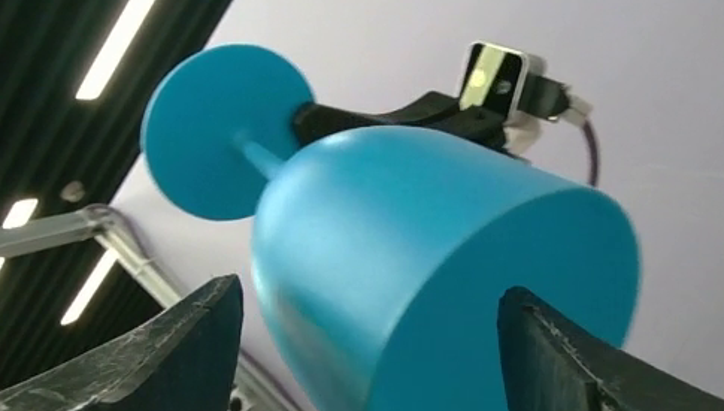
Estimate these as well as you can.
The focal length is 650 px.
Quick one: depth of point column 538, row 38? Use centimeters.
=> 72.4 cm
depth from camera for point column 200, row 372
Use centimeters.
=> 11.6 cm
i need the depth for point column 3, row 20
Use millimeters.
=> 1984 mm
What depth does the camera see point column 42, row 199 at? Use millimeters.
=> 2758 mm
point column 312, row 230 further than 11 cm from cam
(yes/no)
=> Yes
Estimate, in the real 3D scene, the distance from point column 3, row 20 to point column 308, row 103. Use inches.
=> 81.8 in
